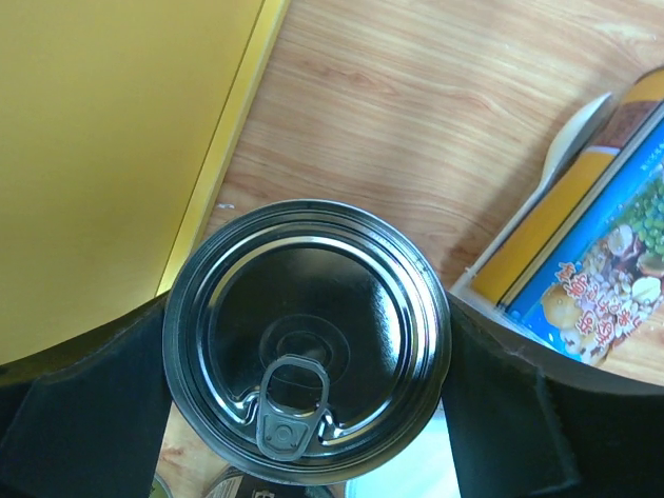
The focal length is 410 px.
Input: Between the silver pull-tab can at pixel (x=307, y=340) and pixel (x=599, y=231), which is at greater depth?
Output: Farther: pixel (x=599, y=231)
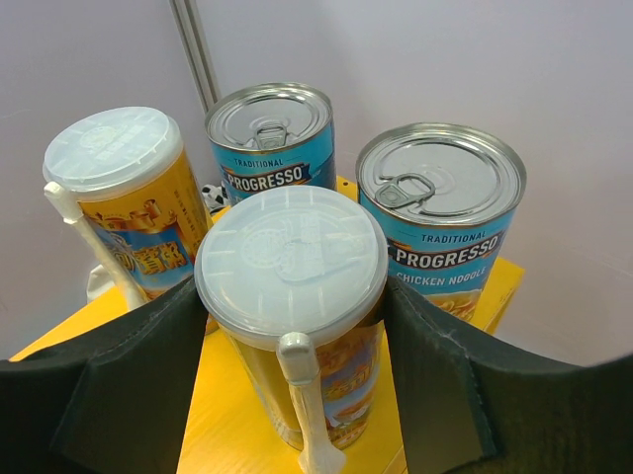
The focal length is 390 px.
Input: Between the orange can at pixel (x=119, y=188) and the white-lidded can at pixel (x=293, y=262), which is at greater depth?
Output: Farther: the orange can
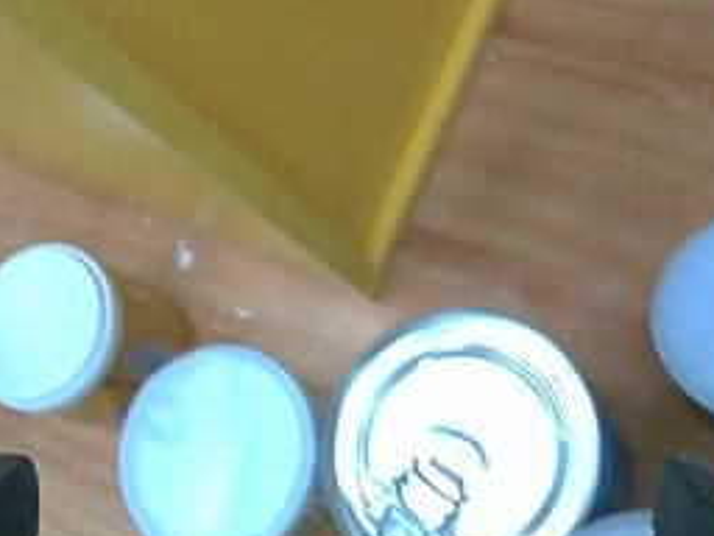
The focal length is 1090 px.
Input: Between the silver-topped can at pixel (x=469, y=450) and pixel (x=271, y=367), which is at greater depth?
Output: Farther: pixel (x=271, y=367)
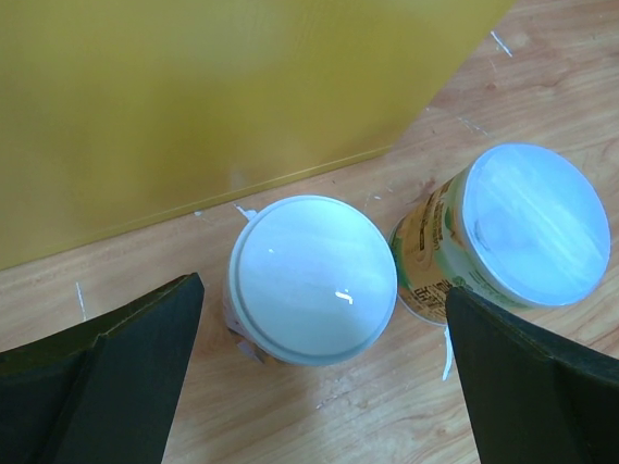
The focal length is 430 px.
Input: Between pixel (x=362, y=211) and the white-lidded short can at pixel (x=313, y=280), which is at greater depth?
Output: Farther: pixel (x=362, y=211)
